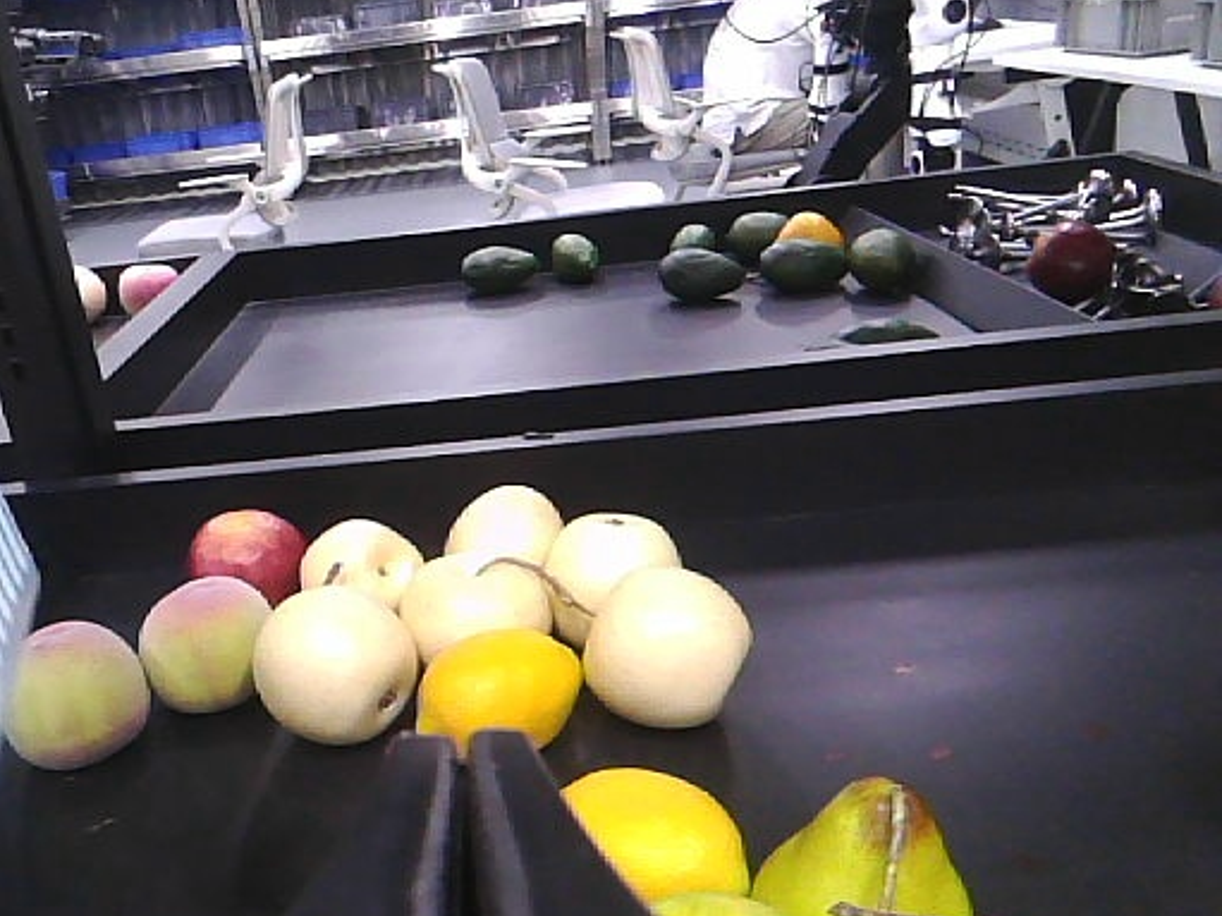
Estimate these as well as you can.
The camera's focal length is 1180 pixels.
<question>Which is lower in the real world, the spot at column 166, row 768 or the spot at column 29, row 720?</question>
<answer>spot at column 166, row 768</answer>
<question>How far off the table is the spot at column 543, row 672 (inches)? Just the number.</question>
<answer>1.8</answer>
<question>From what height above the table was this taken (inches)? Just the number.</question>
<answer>14.1</answer>
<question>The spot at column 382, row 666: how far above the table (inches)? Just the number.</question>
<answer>1.8</answer>
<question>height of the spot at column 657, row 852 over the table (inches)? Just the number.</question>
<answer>2.1</answer>
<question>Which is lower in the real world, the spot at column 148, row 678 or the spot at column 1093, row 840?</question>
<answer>spot at column 1093, row 840</answer>
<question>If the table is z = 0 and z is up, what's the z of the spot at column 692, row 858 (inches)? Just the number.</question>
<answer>2.0</answer>
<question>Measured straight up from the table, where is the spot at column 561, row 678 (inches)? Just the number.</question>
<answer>1.5</answer>
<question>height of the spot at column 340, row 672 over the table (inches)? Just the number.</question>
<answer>2.0</answer>
